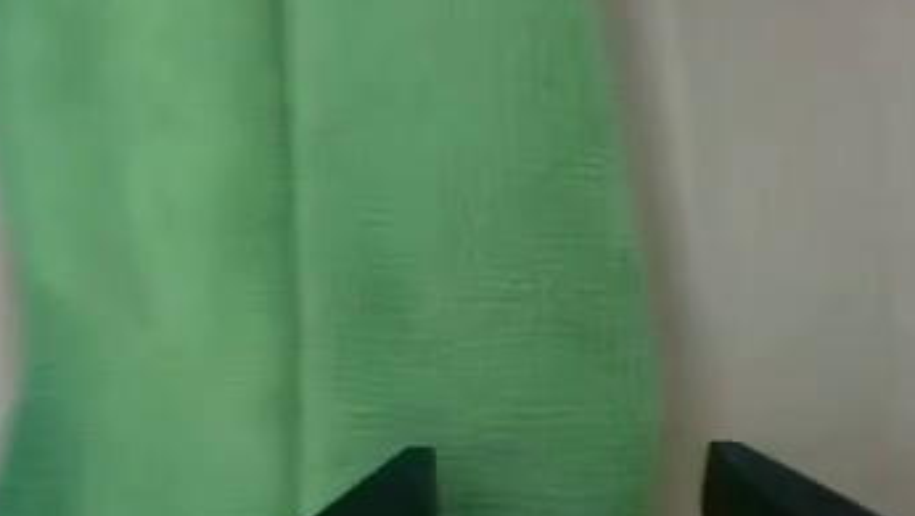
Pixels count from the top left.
Operator: What forward advance puts the fingertips level with the green towel at (300, 115)? Use mm.
Robot: 51 millimeters
Operator: I need to point straight at the green towel at (300, 115). How much left/right, how much up/down? Use mm.
Robot: 42 millimeters left / 41 millimeters up
